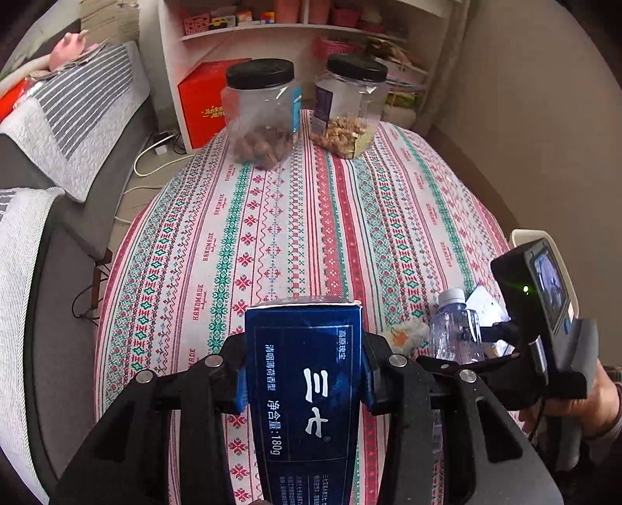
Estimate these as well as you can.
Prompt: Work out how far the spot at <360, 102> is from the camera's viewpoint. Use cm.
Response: approximately 29.2 centimetres

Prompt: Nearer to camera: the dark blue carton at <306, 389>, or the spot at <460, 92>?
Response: the dark blue carton at <306, 389>

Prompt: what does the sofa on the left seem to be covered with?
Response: fabric

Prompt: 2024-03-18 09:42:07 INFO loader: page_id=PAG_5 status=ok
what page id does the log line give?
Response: PAG_5

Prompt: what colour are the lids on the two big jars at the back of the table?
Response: black

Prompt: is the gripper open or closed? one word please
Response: closed

